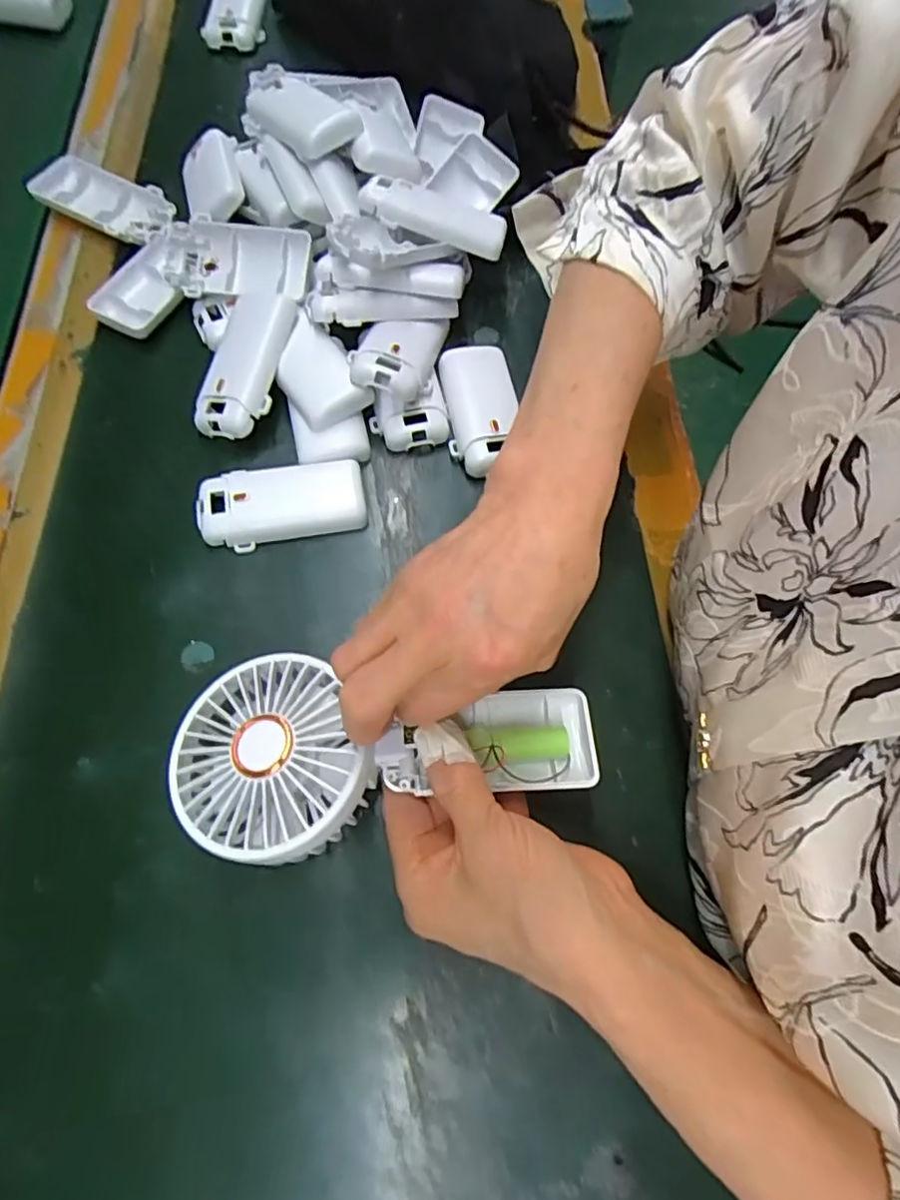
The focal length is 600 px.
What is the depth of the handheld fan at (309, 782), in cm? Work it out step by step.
Opposite edges: (168, 799), (582, 693)
Real size ~ 18.6 cm
Apparent size = sqrt((582 - 168)**2 + (799 - 693)**2) = 427 px
Distance = focal length * real size / apparent size = 600 * 18.6 / 427 = 26.1 cm
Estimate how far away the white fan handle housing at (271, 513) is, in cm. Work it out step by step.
Opposite edges: (196, 520), (363, 489)
Real size ~ 9.8 cm
Apparent size = sqrt((363 - 196)**2 + (520 - 489)**2) = 170 px
Distance = focal length * real size / apparent size = 600 * 9.8 / 170 = 34.6 cm
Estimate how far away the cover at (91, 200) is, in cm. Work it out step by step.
Opposite edges: (35, 175), (168, 225)
Real size ~ 10.1 cm
Apparent size = sqrt((168 - 35)**2 + (225 - 175)**2) = 142 px
Distance = focal length * real size / apparent size = 600 * 10.1 / 142 = 42.7 cm
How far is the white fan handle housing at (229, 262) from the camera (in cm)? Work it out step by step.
Opposite edges: (166, 257), (309, 269)
Real size ~ 9.1 cm
Apparent size = sqrt((309 - 166)**2 + (269 - 257)**2) = 144 px
Distance = focal length * real size / apparent size = 600 * 9.1 / 144 = 37.9 cm
